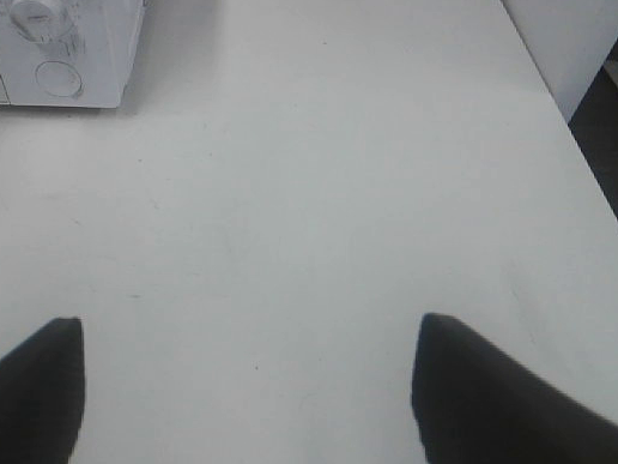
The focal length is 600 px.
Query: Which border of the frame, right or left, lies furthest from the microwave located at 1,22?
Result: right
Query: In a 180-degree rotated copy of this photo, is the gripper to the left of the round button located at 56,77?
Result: yes
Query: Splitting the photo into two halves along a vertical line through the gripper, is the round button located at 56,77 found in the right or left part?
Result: left
